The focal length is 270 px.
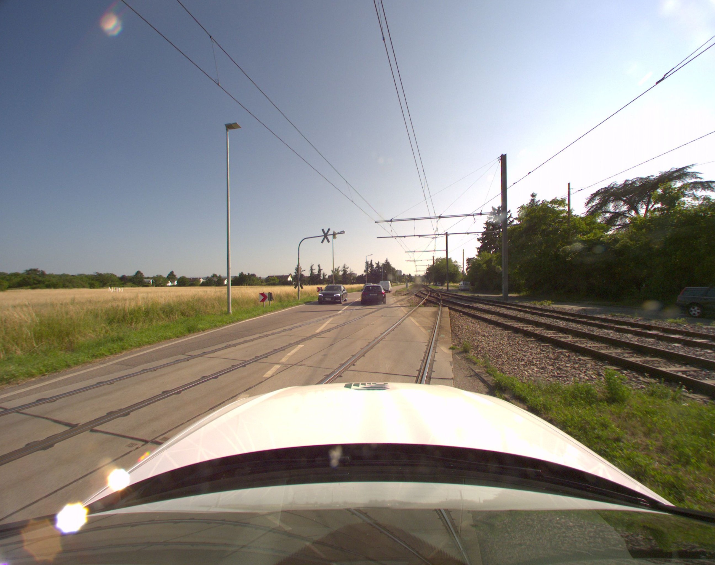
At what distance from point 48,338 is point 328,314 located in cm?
919

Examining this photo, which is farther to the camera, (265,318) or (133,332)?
(265,318)

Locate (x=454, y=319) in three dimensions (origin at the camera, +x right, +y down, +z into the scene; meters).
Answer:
(3.70, 1.56, 10.81)

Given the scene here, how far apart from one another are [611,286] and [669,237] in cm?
934

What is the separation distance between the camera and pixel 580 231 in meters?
27.0

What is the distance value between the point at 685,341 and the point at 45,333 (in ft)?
52.5

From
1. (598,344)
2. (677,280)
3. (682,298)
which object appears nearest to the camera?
(598,344)

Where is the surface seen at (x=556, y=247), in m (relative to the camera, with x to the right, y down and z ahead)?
(21.77, -3.66, 30.07)

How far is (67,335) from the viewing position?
258 inches

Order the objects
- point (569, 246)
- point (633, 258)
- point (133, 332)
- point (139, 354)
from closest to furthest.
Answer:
point (139, 354) → point (133, 332) → point (633, 258) → point (569, 246)

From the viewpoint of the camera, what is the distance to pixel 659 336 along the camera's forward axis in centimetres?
782

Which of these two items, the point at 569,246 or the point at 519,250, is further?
the point at 519,250

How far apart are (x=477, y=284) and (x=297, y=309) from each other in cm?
4803

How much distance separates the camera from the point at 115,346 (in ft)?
20.0

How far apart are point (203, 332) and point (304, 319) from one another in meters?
4.06

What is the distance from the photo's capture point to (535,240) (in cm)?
2780

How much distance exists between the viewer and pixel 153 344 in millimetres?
6854

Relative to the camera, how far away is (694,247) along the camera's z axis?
1555 cm

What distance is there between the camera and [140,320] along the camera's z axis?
8.75 m

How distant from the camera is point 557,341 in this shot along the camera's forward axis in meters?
7.15

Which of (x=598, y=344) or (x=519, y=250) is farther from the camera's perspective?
(x=519, y=250)

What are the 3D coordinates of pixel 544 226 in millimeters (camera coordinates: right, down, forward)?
(17958, -5283, 26326)

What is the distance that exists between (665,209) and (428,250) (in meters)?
31.9
